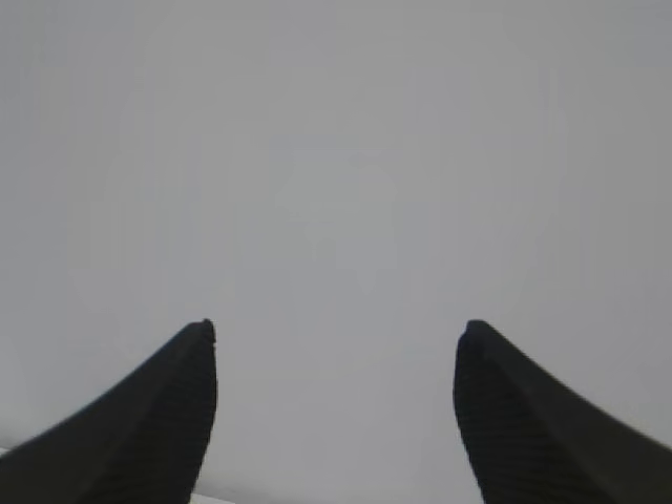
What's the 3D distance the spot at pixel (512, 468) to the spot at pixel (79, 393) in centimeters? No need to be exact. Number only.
55
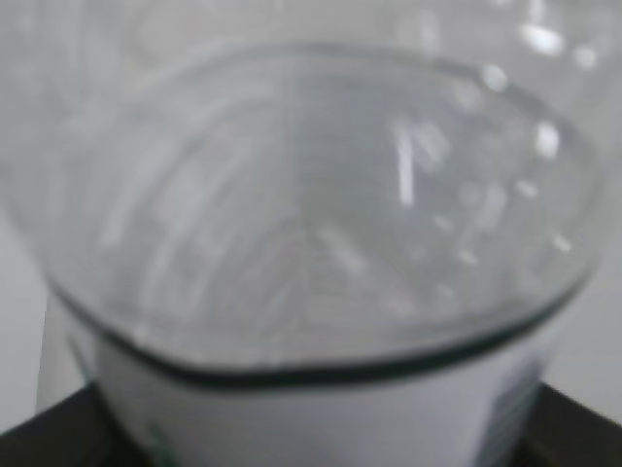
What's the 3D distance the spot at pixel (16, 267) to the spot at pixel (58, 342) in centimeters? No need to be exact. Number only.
8
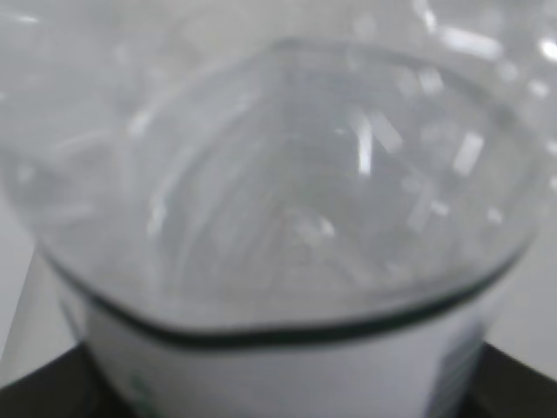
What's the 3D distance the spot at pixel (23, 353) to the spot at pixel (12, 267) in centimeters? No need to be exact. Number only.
7
